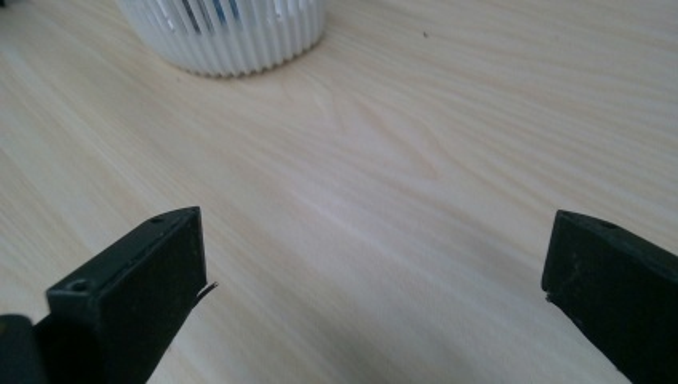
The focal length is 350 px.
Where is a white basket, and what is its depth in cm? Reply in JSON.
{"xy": [224, 37], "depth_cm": 19.5}
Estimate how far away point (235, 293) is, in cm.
14.6
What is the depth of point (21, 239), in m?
0.166
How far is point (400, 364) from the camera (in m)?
0.128
